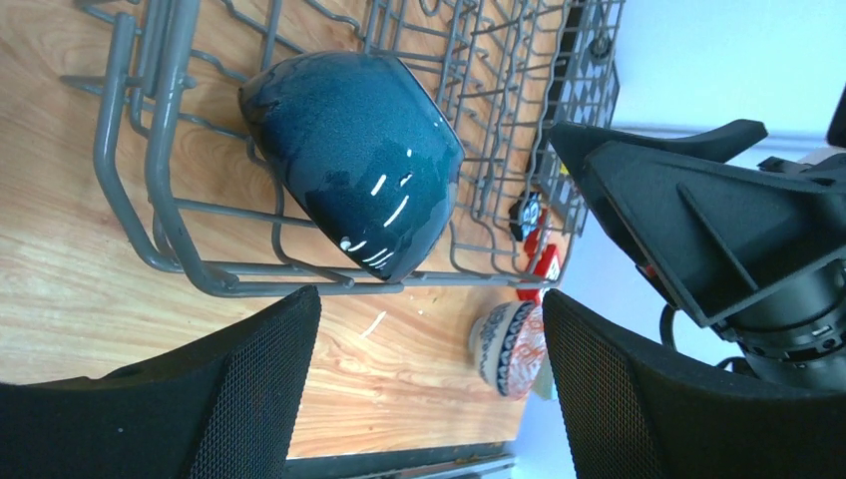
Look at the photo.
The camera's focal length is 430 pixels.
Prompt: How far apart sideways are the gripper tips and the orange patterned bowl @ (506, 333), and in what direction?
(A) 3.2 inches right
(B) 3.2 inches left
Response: A

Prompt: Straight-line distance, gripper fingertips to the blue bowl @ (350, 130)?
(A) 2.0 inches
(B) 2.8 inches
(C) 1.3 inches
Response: B

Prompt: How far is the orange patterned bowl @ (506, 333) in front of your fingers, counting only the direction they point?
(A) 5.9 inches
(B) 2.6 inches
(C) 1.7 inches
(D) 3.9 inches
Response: A

